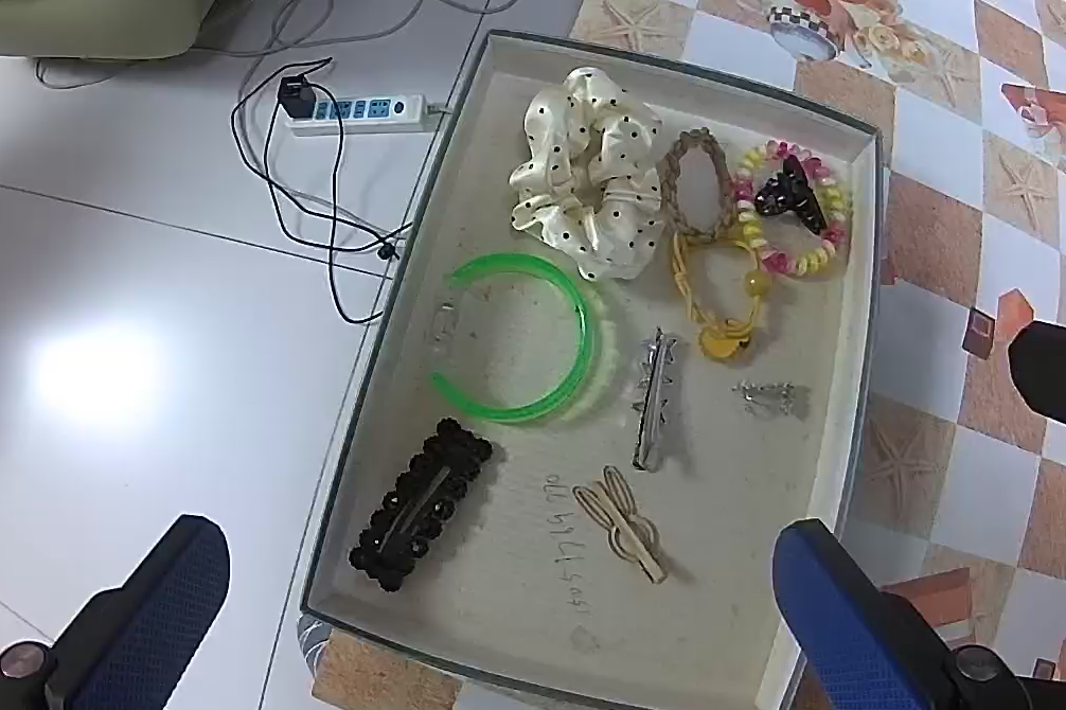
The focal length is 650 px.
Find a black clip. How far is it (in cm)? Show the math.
Position in the image: (411, 516)
Edge pixels: (369, 576), (470, 432)
Apparent span = sqrt((470 - 369)**2 + (576 - 432)**2) = 176 px
Physical span ~ 8.0 cm
Depth = focal length * physical span / apparent span = 650 * 8.0 / 176 = 29.5 cm
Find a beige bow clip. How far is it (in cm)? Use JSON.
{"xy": [610, 501], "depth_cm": 27.7}
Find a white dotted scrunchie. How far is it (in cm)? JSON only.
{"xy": [587, 185], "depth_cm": 29.0}
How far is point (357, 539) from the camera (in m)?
0.282
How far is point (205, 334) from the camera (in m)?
0.930
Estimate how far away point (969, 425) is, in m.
0.274
